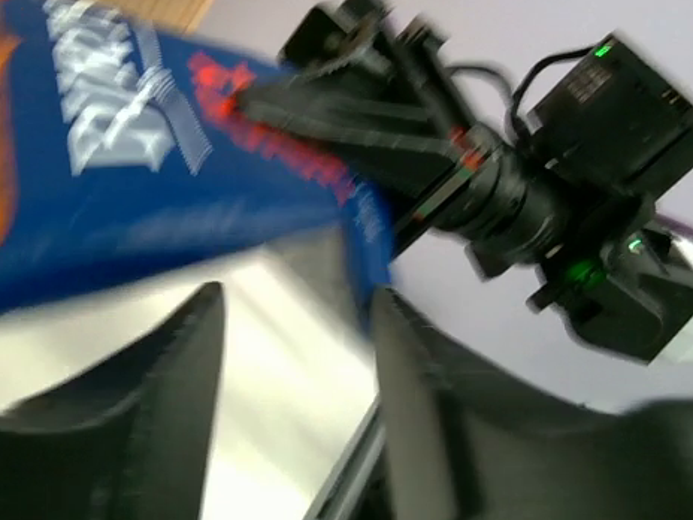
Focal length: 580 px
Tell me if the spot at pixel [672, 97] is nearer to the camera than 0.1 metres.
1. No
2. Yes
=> 1
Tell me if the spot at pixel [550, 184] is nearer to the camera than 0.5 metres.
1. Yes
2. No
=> 1
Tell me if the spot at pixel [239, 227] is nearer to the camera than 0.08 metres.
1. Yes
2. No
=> 2
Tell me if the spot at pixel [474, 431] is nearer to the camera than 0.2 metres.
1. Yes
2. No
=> 1
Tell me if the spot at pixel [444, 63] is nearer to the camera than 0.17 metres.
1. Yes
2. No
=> 2
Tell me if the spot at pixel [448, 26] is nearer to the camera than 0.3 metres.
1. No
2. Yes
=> 1
